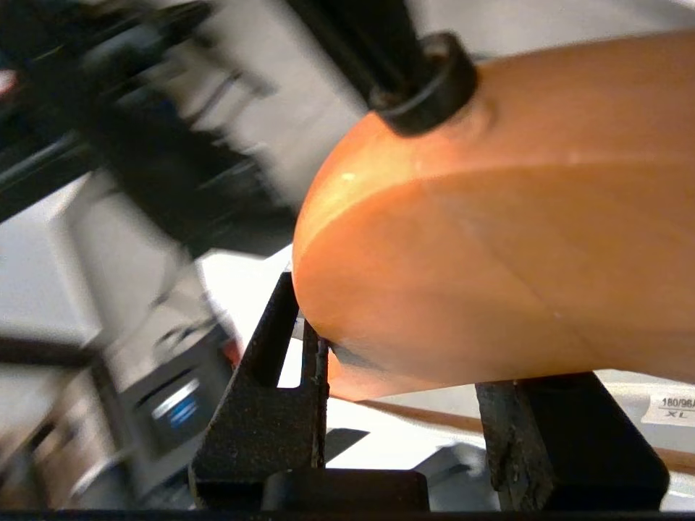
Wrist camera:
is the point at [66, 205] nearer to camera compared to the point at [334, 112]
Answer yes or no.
No
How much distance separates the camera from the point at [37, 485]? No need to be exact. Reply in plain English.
About 1.3 m from the camera.
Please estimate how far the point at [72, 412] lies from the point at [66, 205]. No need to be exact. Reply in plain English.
About 0.7 m apart.
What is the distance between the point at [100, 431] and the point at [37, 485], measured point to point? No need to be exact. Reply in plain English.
The distance is about 0.2 m.
